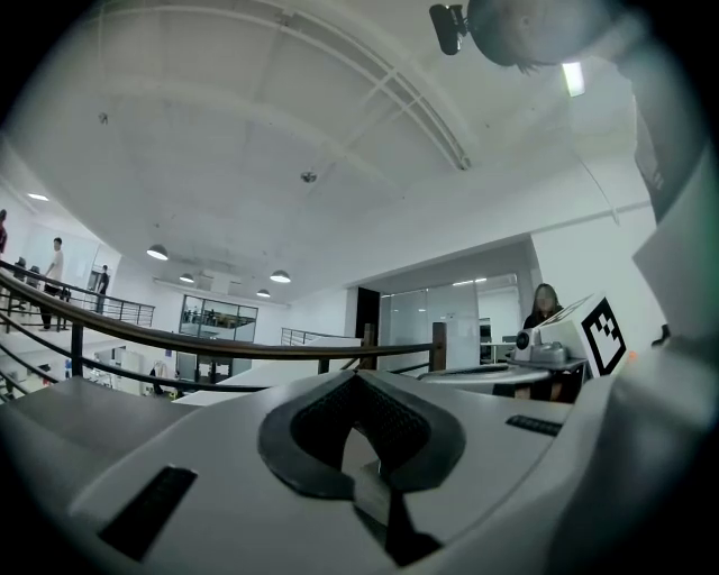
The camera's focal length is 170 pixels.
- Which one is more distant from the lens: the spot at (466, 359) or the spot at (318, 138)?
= spot at (466, 359)
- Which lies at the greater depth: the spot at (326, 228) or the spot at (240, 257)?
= spot at (240, 257)
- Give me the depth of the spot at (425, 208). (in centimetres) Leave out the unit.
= 248
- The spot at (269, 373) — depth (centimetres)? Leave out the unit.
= 201
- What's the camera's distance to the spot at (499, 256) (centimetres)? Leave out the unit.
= 216
